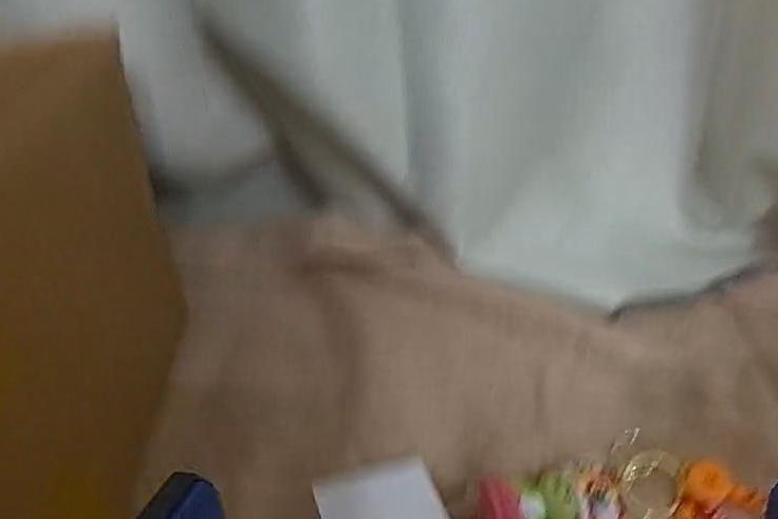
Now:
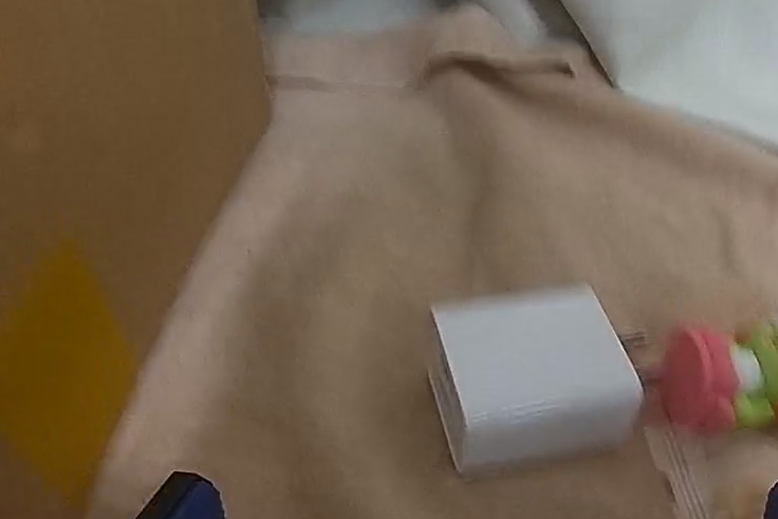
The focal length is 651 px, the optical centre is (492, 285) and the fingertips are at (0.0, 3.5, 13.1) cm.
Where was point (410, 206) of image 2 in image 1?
[298, 392]
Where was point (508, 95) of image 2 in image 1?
[366, 285]
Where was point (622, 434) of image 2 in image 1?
out of view
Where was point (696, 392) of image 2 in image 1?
out of view
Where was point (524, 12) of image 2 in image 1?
[376, 206]
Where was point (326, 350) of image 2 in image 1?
[247, 511]
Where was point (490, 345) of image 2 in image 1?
[352, 507]
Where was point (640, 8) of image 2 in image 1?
[469, 198]
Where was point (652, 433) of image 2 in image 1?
out of view
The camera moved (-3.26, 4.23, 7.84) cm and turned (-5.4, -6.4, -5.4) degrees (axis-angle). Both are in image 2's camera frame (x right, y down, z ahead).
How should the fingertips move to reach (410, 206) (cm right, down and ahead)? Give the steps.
Match in image 1: (298, 392)
Lens distortion: small
With the camera's turn undone = (298, 392) rotated by (5.4, 6.4, 5.4) degrees = (370, 313)
Shift in y = 313 - 206 = 107 px
Pixels from centre = 313 - 285 = 28 px
Depth = (focal length * move down - pixels from centre * move ahead) / shift = (651 * 4.23 - 28 * 7.84) / 107 = (2753.73 - 219.52) / 107 = 2534.21 / 107 = 23.7 cm
Right of the camera = (x - centre x) * depth / focal length = (410 - 492) * 23.7 / 651 = -3.0 cm
Down from the camera = (y - centre y) * depth / focal length = (206 - 285) * 23.7 / 651 = -2.9 cm
Offset = (right, down, depth) - fingertips = (-3.0, -2.9, 23.7) - (0.0, 3.5, 13.1) = (-3.0, -6.4, 10.6) cm
Between the fingers? no
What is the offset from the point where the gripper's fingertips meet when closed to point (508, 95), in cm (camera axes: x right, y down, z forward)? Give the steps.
Match in image 1: (366, 285)
Lens distortion: small
With the camera's turn undone = (366, 285) rotated by (5.4, 6.4, 5.4) degrees = (443, 216)
Shift in y = 216 - 95 = 121 px
Pixels from centre = 216 - 285 = -69 px
Depth = (focal length * move down - pixels from centre * move ahead) / shift = (651 * 4.23 - (-69) * 7.84) / 121 = (2753.73 - (-540.96)) / 121 = 3294.69 / 121 = 27.2 cm
Right of the camera ~ 0.7 cm
Down from the camera ~ -8.2 cm
Offset = (right, down, depth) - fingertips = (0.7, -8.2, 27.2) - (0.0, 3.5, 13.1) = (0.7, -11.7, 14.1) cm
Between the fingers? no
